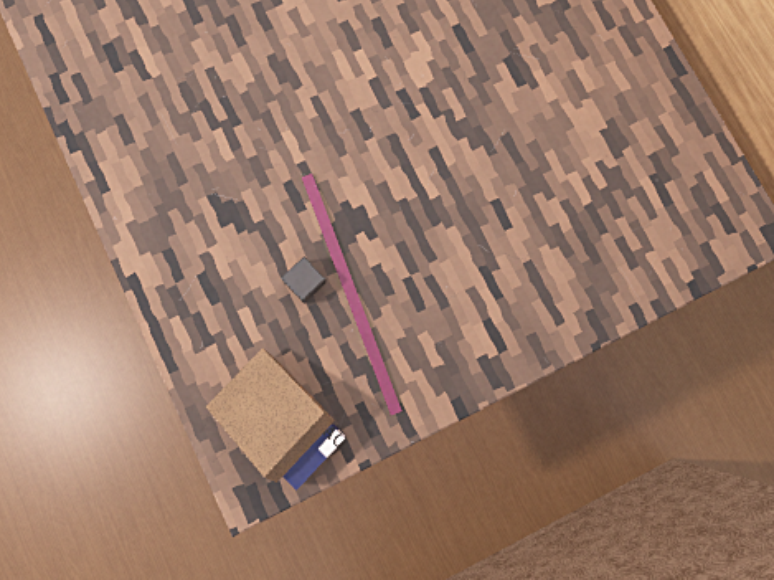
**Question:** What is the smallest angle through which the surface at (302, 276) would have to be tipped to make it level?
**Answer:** 0°

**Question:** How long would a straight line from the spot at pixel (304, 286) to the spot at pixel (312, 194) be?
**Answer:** 4 in

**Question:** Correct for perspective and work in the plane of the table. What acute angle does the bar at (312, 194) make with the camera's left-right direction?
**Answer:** 69°

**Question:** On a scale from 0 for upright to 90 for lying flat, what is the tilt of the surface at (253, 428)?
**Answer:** 64°

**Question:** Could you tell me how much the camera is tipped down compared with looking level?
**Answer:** 82°

